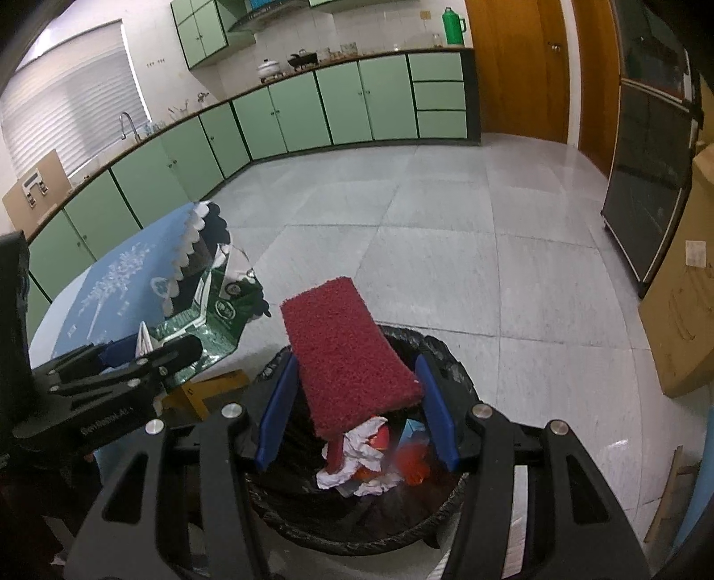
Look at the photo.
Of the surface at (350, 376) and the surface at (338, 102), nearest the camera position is the surface at (350, 376).
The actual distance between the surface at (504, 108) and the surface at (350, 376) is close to 2598 mm.
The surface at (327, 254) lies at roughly 1069 mm from the camera.
